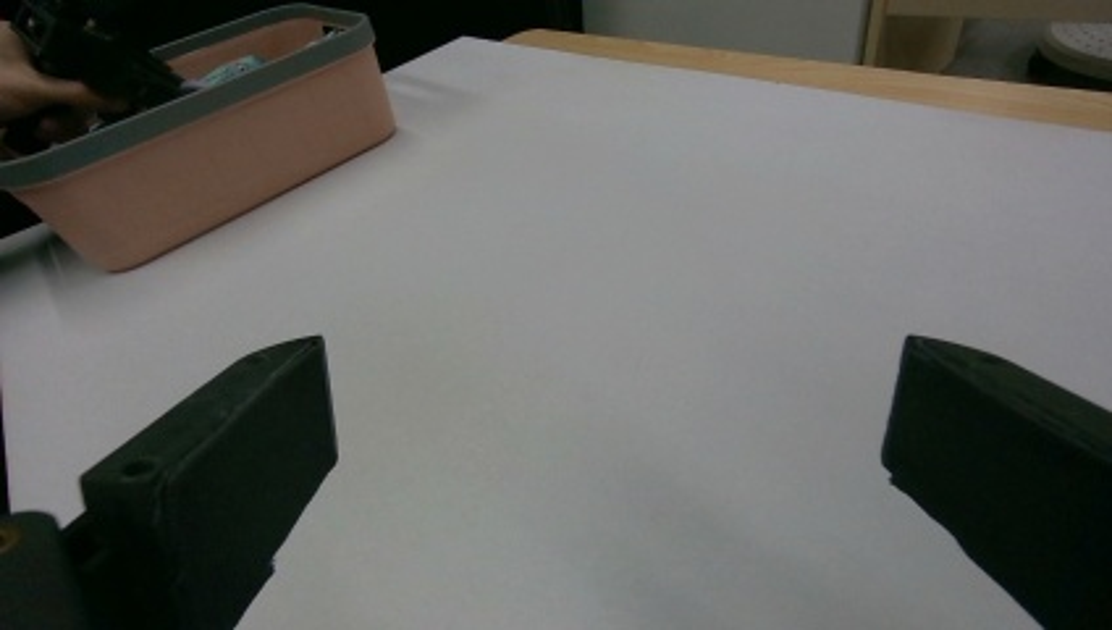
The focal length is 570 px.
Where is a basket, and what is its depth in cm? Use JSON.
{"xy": [195, 145], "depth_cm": 37.4}
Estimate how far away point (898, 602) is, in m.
0.156
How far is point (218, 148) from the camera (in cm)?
38.5
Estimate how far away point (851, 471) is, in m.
0.187
